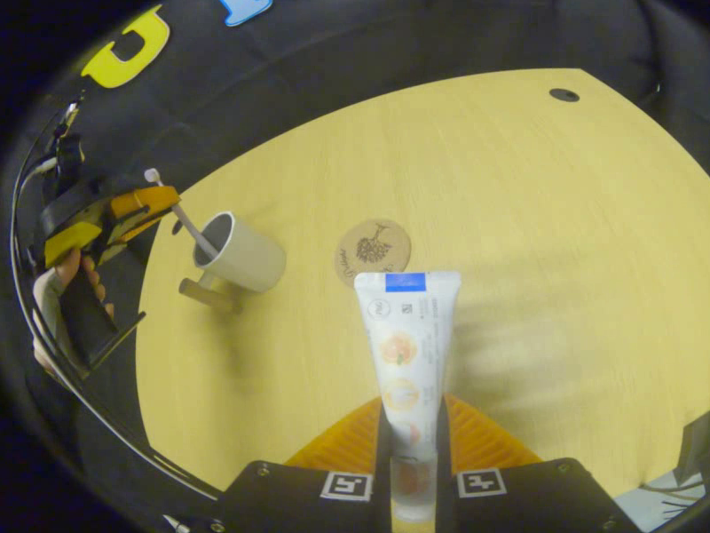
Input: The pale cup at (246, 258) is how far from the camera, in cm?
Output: Somewhere near 32.9 cm.
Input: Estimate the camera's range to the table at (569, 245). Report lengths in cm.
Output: It's 23.0 cm away.
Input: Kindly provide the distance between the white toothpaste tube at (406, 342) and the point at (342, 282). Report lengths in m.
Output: Just about 0.239 m.
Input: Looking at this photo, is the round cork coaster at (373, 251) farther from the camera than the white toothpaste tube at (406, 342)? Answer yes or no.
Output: Yes.
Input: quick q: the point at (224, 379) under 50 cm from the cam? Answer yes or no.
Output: Yes.
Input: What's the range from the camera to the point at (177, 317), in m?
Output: It's 0.470 m away.
